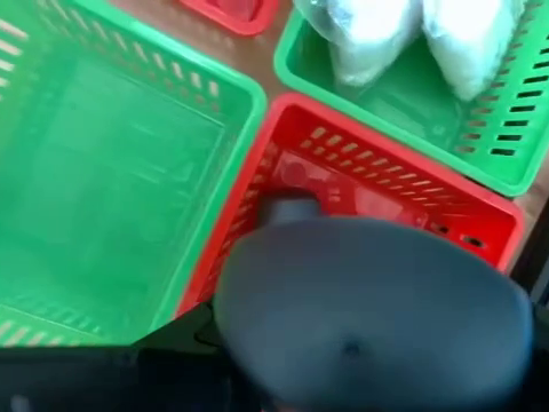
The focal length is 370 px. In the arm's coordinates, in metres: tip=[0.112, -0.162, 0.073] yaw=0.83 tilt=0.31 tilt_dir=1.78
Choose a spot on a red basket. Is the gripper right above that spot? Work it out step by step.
Red basket: at (317, 152)
Spot straight below the gripper: (356, 270)
Gap right in the image ~ 0.000 m
Gap up in the image ~ 0.037 m
Image right, in the arm's axes = (cos(yaw), sin(yaw)) = (cos(0.83), sin(0.83)) = (0.675, 0.738)
Image up, in the arm's axes = (-sin(yaw), cos(yaw)) = (-0.738, 0.675)
Move = gap right * image right + gap up * image up = 0.000 * (0.675, 0.738) + 0.037 * (-0.738, 0.675) = (-0.027, 0.025) m
New position = tip + move = (0.112, -0.162) + (-0.027, 0.025) = (0.085, -0.137) m
Distance to move = sqrt((-0.027)**2 + 0.025**2) = 0.037 m
Lined up (within 0.02 m)? 0.037 >= 0.02, so no
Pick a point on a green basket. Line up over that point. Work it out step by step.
Green basket: at (109, 120)
Spot straight below the gripper: (356, 270)
Gap right in the image ~ -0.095 m
Gap up in the image ~ 0.052 m
Image right, in the arm's axes = (cos(yaw), sin(yaw)) = (cos(0.83), sin(0.83)) = (0.675, 0.738)
Image up, in the arm's axes = (-sin(yaw), cos(yaw)) = (-0.738, 0.675)
Move = gap right * image right + gap up * image up = -0.095 * (0.675, 0.738) + 0.052 * (-0.738, 0.675) = (-0.103, -0.035) m
New position = tip + move = (0.112, -0.162) + (-0.103, -0.035) = (0.009, -0.197) m
Distance to move = sqrt((-0.103)**2 + (-0.035)**2) = 0.109 m
Lined up before the move (within 0.02 m)? 0.109 >= 0.02, so no
